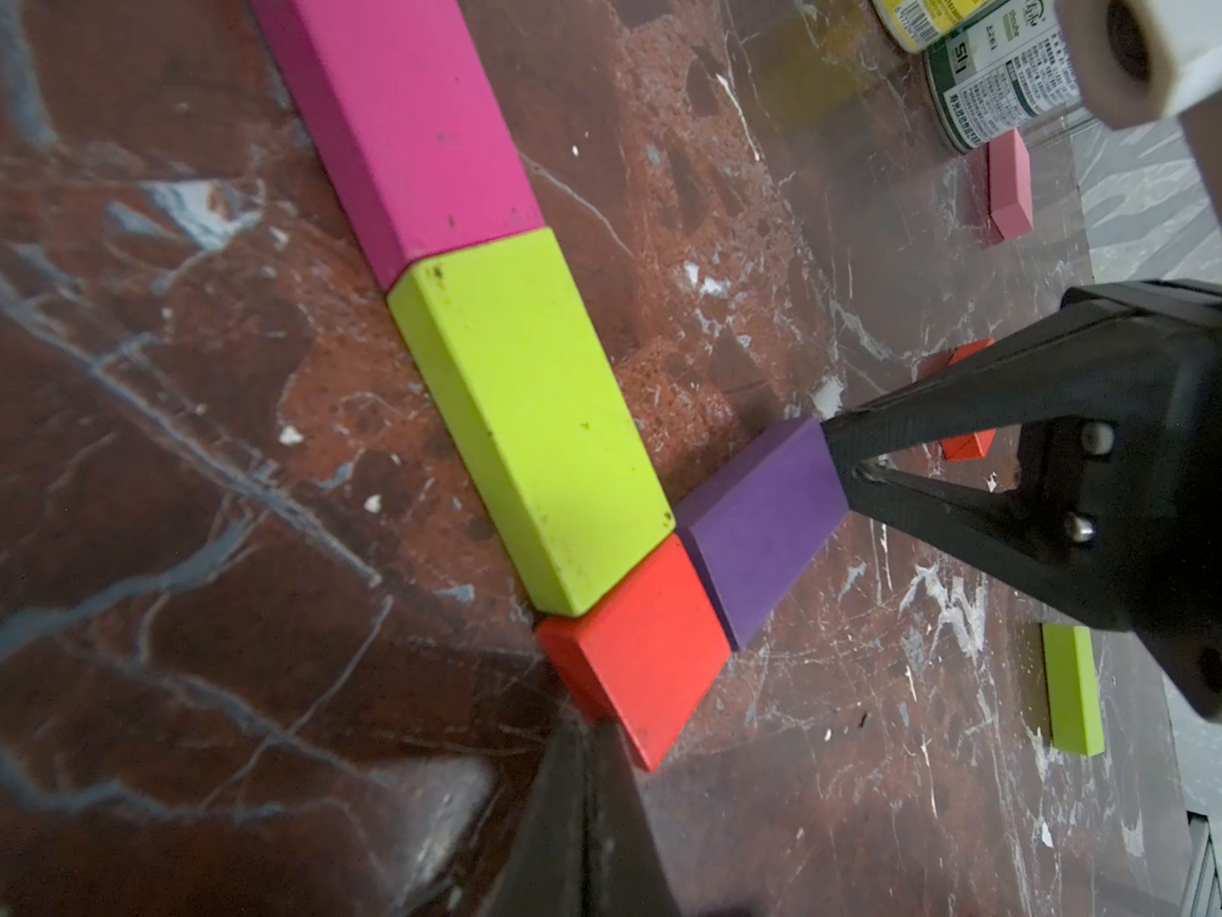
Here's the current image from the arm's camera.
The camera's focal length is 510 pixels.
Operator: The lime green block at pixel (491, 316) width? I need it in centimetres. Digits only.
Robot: 3
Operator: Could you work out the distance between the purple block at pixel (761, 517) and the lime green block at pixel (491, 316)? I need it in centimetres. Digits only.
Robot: 8
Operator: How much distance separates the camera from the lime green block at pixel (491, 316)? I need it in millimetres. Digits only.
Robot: 84
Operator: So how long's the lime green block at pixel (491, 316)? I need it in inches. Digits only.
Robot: 2
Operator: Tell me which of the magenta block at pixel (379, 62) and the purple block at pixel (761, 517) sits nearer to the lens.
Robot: magenta block
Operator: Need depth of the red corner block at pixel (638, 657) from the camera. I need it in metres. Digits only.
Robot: 0.09
